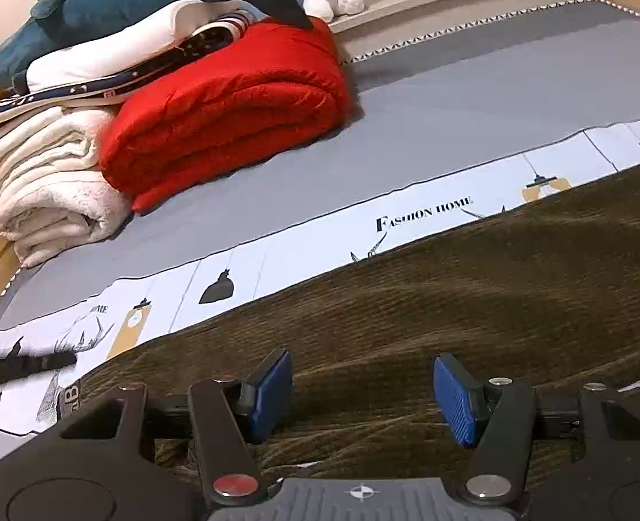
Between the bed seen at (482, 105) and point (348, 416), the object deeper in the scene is the bed seen at (482, 105).
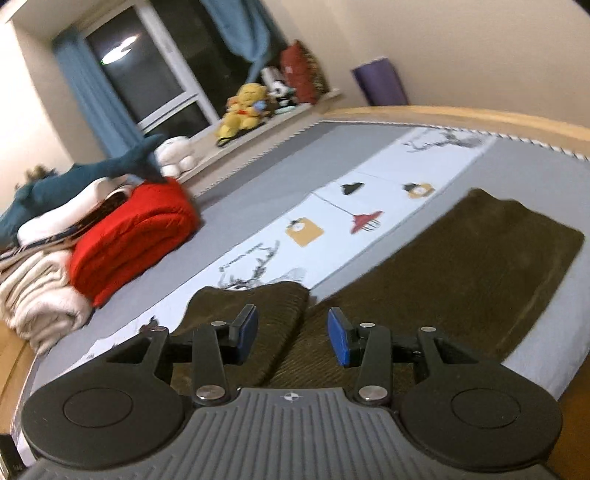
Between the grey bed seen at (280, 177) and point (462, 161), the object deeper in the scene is the grey bed seen at (280, 177).
